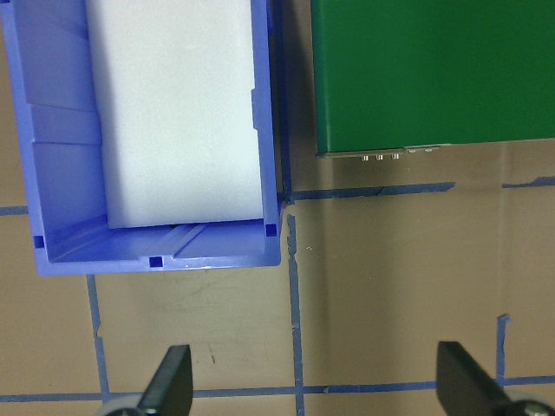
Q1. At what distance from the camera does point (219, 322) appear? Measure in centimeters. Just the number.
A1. 48.1

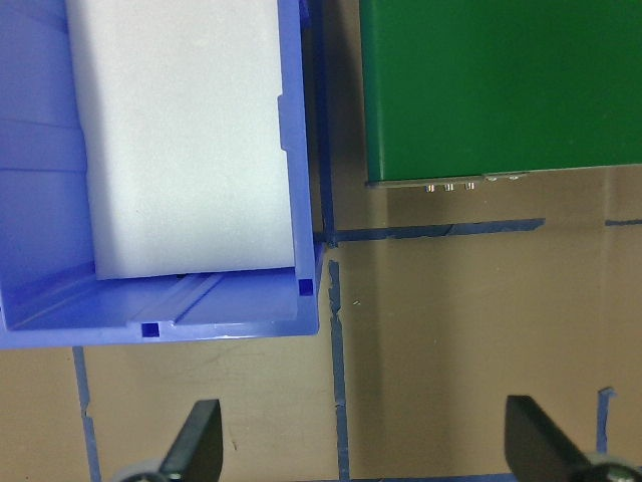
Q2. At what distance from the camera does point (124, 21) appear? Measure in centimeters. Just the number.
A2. 35.5

